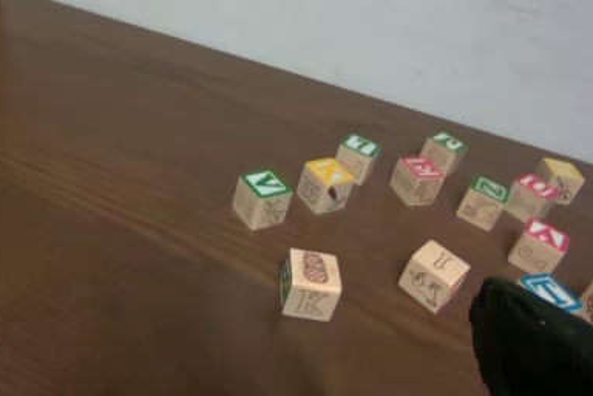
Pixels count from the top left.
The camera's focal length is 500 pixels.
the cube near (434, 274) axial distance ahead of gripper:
17.6 cm.
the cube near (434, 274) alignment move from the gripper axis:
Right: 13.3 cm, down: 15.0 cm.
